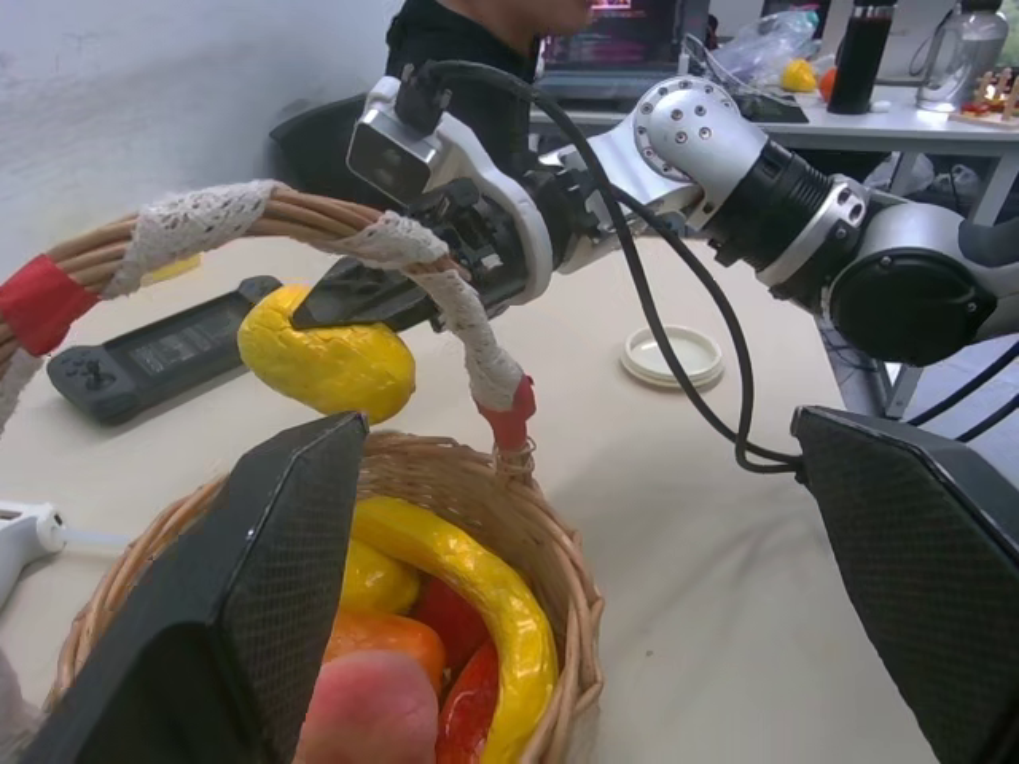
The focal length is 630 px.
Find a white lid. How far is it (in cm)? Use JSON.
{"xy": [694, 349], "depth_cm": 52.8}
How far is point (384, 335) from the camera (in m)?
0.253
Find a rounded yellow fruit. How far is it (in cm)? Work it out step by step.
Pixel: (338, 370)
Edge pixels: (247, 317), (409, 396)
Span in pixels = sqrt((409 - 247)**2 + (396 - 317)**2) = 180 px
Actual span ~ 7.1 cm
Distance from the camera = focal length * actual span / span in pixels = 630 * 7.1 / 180 = 24.9 cm
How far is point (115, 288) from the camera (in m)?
0.149
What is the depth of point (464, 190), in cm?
25.8
